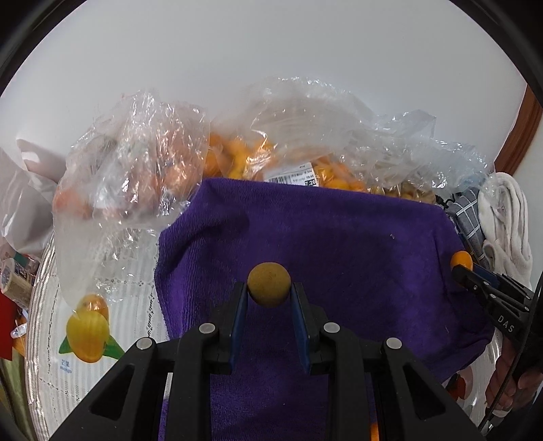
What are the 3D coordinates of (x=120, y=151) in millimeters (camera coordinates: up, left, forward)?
(82, 146, 155)

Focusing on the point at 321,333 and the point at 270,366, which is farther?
the point at 270,366

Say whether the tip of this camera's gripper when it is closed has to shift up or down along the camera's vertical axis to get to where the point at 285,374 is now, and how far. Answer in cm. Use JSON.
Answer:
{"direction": "down", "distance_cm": 6.6}

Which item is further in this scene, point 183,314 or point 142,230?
point 142,230

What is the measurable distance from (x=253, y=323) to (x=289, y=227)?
10.0 cm

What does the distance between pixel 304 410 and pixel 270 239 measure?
15.2 cm

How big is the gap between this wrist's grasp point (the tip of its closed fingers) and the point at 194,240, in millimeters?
63

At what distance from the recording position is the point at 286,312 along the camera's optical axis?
155 mm

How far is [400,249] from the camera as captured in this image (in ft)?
0.696

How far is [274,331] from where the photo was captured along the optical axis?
145 mm

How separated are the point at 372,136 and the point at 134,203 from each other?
11.02 inches

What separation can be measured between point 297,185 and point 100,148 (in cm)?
20.9

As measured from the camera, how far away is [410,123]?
189mm

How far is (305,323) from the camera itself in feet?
0.257

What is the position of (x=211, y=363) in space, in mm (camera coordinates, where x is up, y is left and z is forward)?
(-47, 20, 63)

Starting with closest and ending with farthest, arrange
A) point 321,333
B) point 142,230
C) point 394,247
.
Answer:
point 321,333
point 142,230
point 394,247

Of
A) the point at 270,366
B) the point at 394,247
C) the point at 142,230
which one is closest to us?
the point at 270,366

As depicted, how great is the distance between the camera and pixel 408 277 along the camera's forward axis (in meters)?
0.190

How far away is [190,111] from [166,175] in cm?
8.1

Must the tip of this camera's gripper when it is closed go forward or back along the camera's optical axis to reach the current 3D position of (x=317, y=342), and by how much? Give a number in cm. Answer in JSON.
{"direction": "back", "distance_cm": 6.0}

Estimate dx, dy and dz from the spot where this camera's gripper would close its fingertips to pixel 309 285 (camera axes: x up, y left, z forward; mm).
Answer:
(-9, -36, 42)

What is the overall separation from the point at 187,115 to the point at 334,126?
16.6 centimetres

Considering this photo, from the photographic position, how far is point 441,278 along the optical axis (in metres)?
0.192

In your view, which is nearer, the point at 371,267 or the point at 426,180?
the point at 371,267

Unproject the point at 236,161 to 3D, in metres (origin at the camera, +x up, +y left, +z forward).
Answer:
(0.076, 0.033, 0.206)

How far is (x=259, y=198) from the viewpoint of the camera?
0.644ft

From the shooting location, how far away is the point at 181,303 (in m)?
0.122
